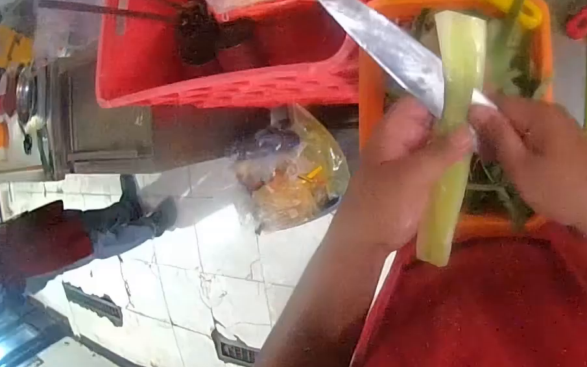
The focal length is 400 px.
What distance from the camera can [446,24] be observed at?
24.6 centimetres

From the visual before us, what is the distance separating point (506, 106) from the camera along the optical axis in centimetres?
26.1

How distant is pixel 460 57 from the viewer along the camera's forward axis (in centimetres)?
25.6

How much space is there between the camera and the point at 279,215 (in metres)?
1.176

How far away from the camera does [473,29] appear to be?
0.823 ft
